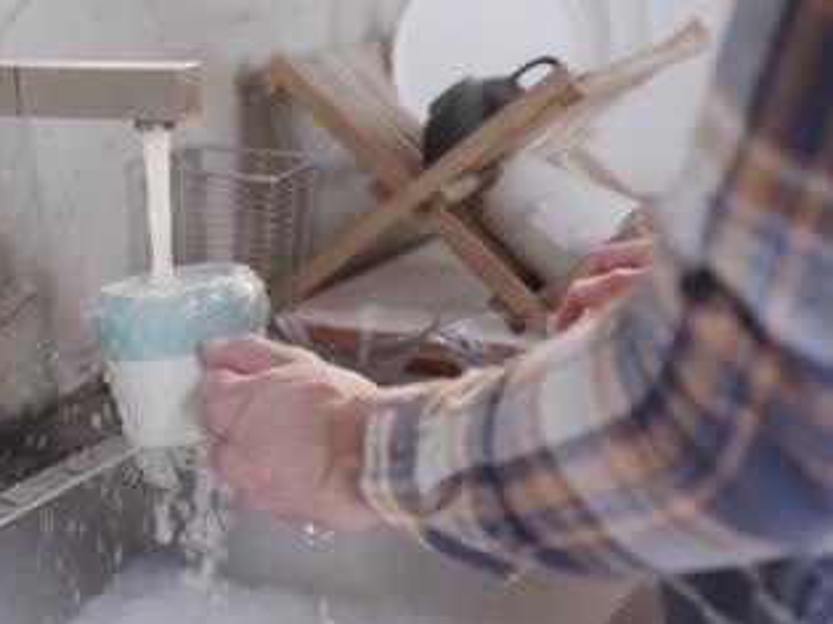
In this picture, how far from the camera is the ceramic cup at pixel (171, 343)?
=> 1.246 meters, roughly.
